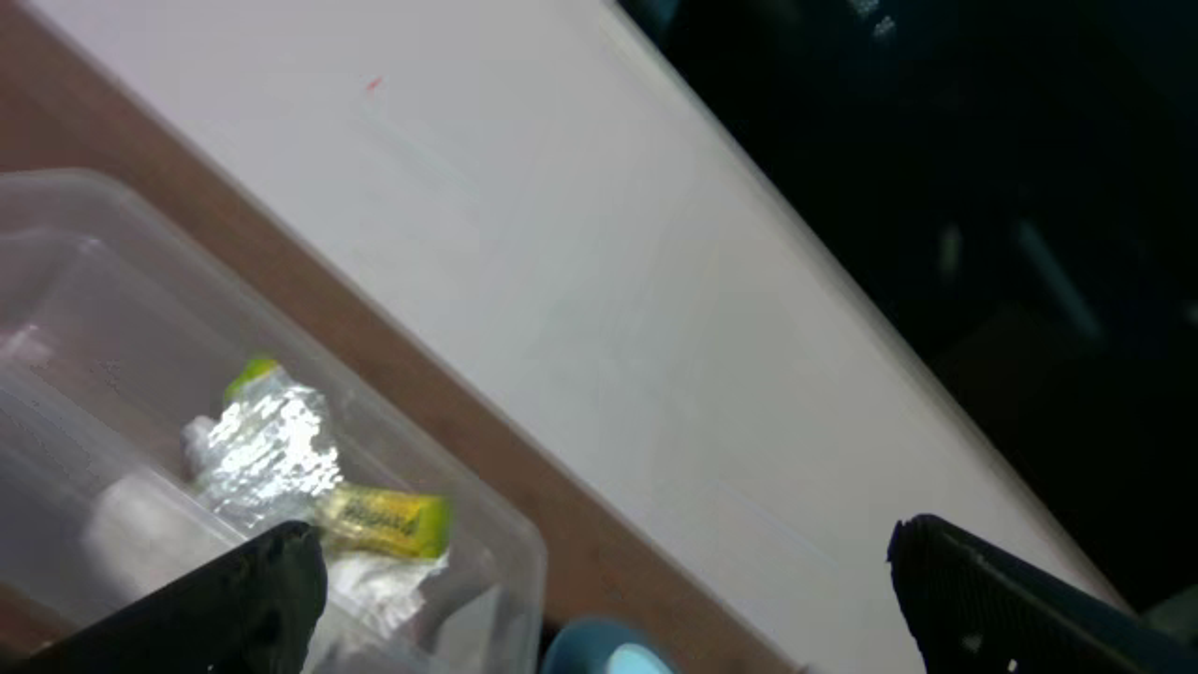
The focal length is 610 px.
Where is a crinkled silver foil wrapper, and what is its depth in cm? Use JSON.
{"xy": [264, 461], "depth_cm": 31.8}
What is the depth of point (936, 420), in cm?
69.2
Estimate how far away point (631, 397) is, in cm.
66.3
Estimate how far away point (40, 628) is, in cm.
23.9
